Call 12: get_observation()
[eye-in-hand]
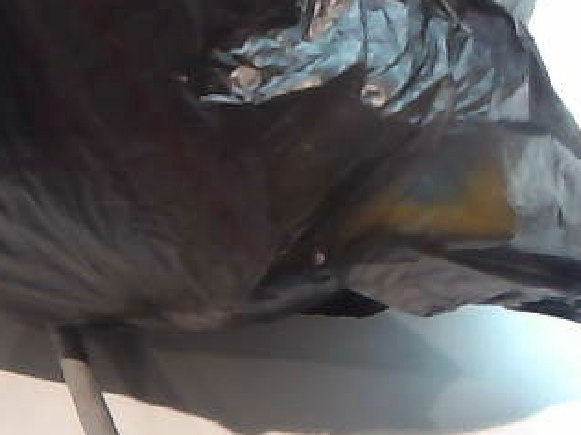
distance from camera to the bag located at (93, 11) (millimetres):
136
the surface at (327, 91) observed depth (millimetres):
134
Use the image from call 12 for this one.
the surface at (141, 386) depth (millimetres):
220
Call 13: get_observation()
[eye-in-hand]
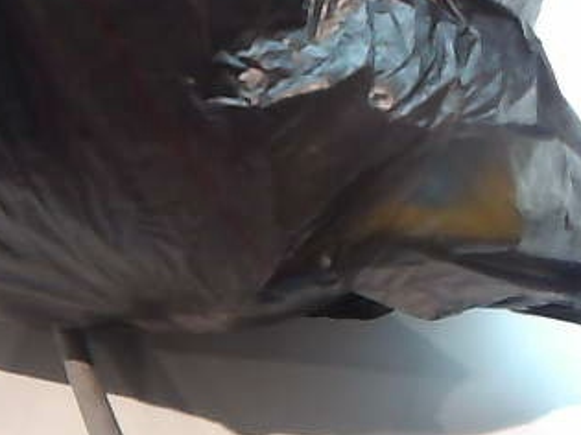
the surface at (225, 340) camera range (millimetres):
227
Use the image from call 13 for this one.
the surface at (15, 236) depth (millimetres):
169
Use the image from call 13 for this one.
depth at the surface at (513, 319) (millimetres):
226
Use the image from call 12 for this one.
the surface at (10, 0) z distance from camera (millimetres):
139
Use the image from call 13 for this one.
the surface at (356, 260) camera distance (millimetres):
148
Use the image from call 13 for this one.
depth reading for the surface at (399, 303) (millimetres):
158
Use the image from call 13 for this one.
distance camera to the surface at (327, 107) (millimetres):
135
